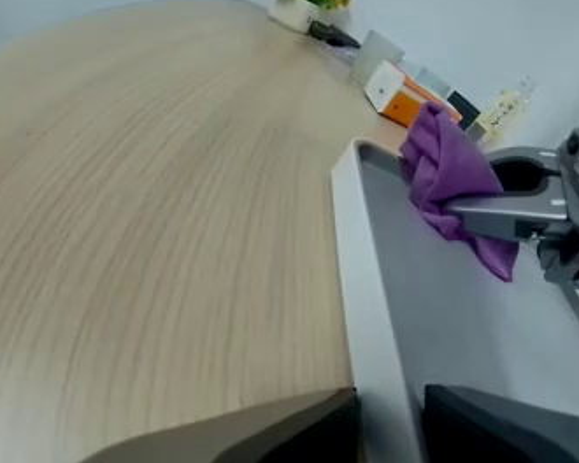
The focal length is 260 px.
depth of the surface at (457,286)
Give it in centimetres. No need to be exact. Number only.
14

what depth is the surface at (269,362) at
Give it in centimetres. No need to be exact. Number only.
10

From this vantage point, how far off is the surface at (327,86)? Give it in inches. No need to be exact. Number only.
15

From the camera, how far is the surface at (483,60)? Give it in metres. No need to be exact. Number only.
0.64

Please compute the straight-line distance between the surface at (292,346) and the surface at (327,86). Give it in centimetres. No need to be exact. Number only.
38

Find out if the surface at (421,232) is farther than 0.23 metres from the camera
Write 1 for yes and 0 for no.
0

